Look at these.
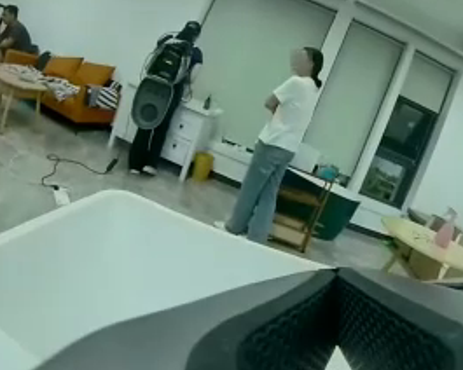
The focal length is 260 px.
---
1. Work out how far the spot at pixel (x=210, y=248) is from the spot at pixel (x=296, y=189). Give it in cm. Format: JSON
{"value_cm": 154}
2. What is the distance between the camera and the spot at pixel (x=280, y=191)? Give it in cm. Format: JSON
{"value_cm": 219}
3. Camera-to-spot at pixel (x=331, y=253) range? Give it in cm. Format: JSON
{"value_cm": 230}
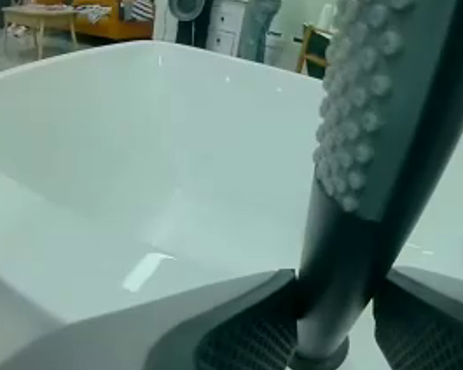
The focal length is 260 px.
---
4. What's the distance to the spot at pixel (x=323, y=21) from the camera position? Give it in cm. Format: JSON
{"value_cm": 157}
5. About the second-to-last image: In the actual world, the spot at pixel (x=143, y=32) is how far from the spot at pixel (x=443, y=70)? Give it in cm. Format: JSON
{"value_cm": 398}
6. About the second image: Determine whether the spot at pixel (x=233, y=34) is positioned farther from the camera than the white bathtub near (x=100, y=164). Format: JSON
{"value": true}
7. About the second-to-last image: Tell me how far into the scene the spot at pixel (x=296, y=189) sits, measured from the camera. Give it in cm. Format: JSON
{"value_cm": 235}
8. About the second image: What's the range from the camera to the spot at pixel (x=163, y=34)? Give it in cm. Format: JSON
{"value_cm": 260}
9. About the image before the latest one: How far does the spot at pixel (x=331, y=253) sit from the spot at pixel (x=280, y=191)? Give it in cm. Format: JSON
{"value_cm": 78}
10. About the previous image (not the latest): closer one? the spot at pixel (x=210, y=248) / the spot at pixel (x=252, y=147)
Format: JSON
{"value": "spot at pixel (x=210, y=248)"}
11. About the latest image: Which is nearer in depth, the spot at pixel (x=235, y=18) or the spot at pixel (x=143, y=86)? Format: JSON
{"value": "spot at pixel (x=143, y=86)"}
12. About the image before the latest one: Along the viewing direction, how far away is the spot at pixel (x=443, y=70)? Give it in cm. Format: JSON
{"value_cm": 246}
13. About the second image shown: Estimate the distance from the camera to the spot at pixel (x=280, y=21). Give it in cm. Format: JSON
{"value_cm": 264}
